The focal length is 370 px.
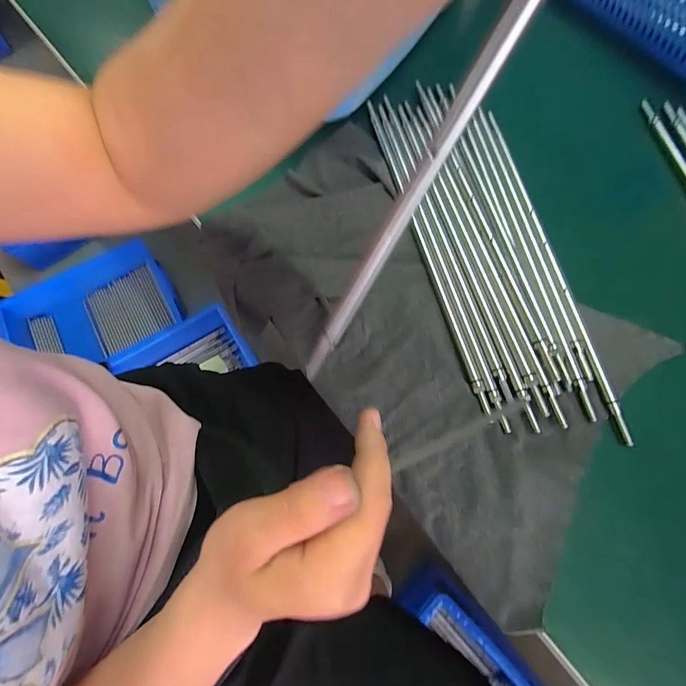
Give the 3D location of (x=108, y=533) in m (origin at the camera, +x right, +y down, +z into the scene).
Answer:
(-0.159, 0.130, 0.253)

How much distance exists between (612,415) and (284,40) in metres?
0.264

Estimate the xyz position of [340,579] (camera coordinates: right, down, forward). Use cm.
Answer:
(-0.1, 9.4, 14.7)

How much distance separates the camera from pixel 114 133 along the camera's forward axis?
0.177 m

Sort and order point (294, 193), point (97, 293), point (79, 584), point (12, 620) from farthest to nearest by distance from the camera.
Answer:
point (97, 293) → point (294, 193) → point (79, 584) → point (12, 620)

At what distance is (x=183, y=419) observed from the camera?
0.340 m

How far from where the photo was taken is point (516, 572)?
8.14 inches

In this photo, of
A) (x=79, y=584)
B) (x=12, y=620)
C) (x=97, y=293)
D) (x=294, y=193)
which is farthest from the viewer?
(x=97, y=293)

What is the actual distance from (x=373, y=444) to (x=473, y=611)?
67.4cm

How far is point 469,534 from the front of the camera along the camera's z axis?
21.4 centimetres

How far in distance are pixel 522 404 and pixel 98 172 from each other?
0.879 ft

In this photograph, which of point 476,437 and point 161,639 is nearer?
point 161,639

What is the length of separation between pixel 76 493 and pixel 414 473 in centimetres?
19.6

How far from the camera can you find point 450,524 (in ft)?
0.715

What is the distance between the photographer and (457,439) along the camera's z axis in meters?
0.232

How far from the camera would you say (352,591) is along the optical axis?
15.2 centimetres

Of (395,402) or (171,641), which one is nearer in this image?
(171,641)

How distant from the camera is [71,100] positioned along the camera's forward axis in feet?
0.571

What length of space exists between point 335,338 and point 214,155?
0.102 m

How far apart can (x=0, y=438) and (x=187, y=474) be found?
0.164 meters

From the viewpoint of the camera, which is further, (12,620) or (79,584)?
(79,584)

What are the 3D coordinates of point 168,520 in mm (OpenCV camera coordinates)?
(-138, 140, 294)

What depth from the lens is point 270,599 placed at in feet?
0.500
